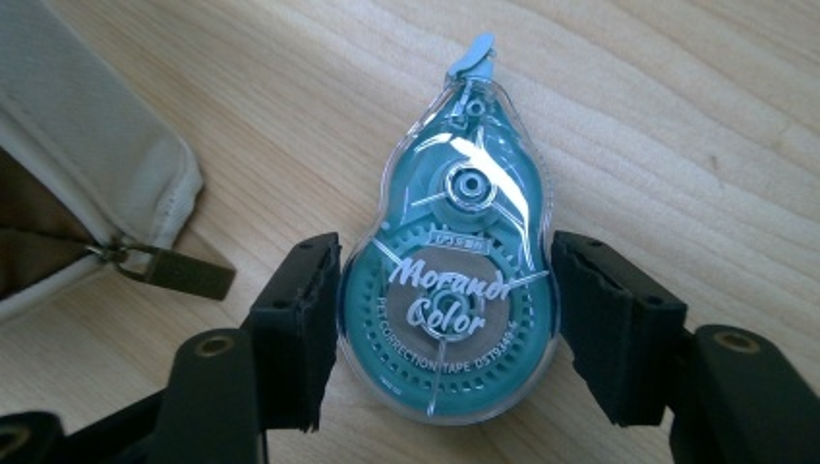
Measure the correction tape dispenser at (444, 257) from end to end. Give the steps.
Real span ~ 6.6 cm
Edge pixels: (434, 100), (455, 425)
Span in pixels = sqrt((455 - 434)**2 + (425 - 100)**2) = 326 px
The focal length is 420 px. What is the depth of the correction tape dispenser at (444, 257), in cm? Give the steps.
Depth = focal length * real span / span in pixels = 420 * 6.6 / 326 = 8.5 cm
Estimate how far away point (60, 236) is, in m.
0.097
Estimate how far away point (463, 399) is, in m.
0.082
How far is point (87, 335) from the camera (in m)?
0.124
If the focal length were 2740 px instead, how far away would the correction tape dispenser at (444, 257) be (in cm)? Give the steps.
Depth = focal length * real span / span in pixels = 2740 * 6.6 / 326 = 55.5 cm
